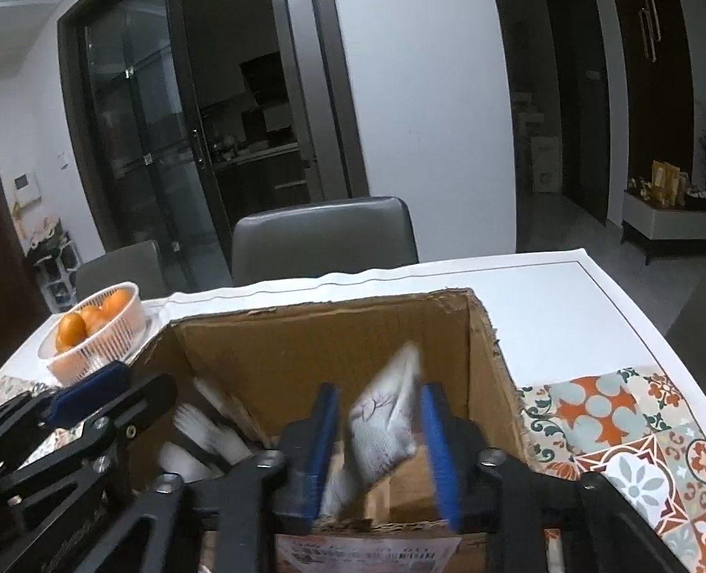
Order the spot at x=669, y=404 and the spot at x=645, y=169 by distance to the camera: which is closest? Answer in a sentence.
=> Between the spot at x=669, y=404 and the spot at x=645, y=169, the one closer to the camera is the spot at x=669, y=404.
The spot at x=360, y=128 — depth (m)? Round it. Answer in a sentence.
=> Along the camera's viewing axis, the spot at x=360, y=128 is 1.2m out.
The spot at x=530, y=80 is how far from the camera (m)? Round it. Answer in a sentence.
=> The spot at x=530, y=80 appears at a camera distance of 2.6m.
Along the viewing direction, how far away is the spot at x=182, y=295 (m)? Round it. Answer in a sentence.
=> The distance between the lens and the spot at x=182, y=295 is 0.7m.
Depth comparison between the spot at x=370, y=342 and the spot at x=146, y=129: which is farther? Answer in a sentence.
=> When the spot at x=370, y=342 and the spot at x=146, y=129 are compared by camera distance, the farther is the spot at x=146, y=129.
